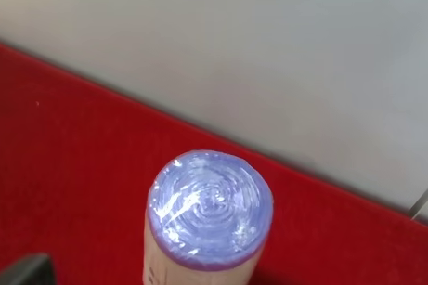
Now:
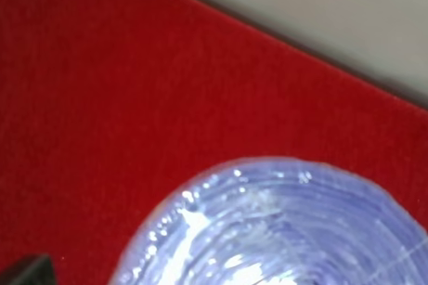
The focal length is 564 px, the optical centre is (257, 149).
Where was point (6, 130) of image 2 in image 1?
[63, 178]
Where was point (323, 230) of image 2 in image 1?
[222, 170]
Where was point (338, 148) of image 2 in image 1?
hidden
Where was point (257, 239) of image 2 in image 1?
[200, 172]
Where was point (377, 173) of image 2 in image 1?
hidden
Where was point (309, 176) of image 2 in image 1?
[217, 155]
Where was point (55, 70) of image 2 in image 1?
[88, 147]
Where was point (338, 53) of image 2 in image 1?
[244, 137]
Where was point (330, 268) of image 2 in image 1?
[224, 181]
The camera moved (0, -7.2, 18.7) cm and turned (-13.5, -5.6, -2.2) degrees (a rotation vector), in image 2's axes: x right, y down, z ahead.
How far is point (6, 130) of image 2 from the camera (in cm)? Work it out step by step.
Same point in image 1: (63, 178)
Lens distortion: small
With the camera's turn undone = (63, 178) rotated by (13.5, 5.6, 2.2) degrees = (122, 38)
Disparity in x = 122 − 6 = 116 px
Pixels from centre = 122 − 257 = -135 px
Depth = (focal length × move right − pixels from centre × move ahead) / disparity = (564 × 0 − (-135) × 18.7) / 116 = (0 − (-2524.5)) / 116 = 2524.5 / 116 = 21.8 cm
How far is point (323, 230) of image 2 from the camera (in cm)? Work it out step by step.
Same point in image 1: (222, 170)
Lens distortion: small
With the camera's turn undone = (222, 170) rotated by (13.5, 5.6, 2.2) degrees = (279, 35)
Disparity in y = 35 − 230 = -195 px
Pixels from centre = 35 − 149 = -114 px
Depth = (focal length × move down − pixels from centre × move ahead) / disparity = (564 × (-7.2) − (-114) × 18.7) / (-195) = (-4060.8 − (-2131.8)) / (-195) = -1929 / (-195) = 9.9 cm
